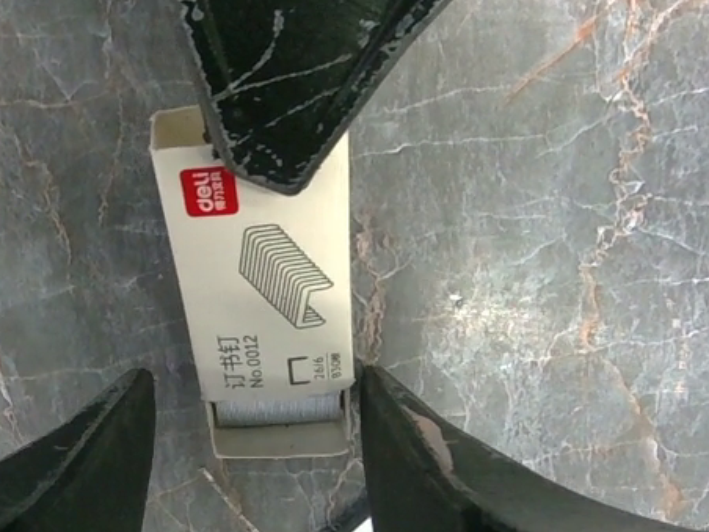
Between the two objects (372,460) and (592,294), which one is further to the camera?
(592,294)

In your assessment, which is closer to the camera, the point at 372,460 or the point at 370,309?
the point at 372,460

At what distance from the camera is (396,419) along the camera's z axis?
0.110 m

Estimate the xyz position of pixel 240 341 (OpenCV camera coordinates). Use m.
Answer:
(-0.021, 0.014, 0.122)

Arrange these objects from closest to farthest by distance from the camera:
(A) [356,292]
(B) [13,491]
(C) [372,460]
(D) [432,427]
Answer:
(B) [13,491] < (D) [432,427] < (C) [372,460] < (A) [356,292]

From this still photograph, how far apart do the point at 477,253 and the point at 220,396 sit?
0.200ft

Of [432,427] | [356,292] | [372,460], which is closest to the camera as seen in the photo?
[432,427]

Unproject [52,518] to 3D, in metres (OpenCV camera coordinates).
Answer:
(-0.033, 0.028, 0.069)

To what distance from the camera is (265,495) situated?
0.158 m

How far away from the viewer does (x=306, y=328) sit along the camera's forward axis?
122 mm

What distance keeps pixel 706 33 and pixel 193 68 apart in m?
0.104

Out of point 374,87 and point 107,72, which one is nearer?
point 374,87

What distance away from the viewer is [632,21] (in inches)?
5.43

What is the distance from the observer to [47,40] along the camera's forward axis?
0.427 feet

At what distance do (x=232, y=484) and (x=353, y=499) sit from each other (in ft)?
0.095

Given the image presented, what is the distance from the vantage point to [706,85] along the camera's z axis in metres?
0.142

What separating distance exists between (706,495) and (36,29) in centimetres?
17.8

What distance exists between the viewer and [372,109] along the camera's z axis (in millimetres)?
138

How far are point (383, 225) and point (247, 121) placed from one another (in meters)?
0.060

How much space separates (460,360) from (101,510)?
0.086 meters

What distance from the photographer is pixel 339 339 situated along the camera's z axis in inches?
4.91

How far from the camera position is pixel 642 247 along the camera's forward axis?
149mm

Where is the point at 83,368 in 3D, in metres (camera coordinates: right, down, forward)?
(-0.062, 0.023, 0.147)
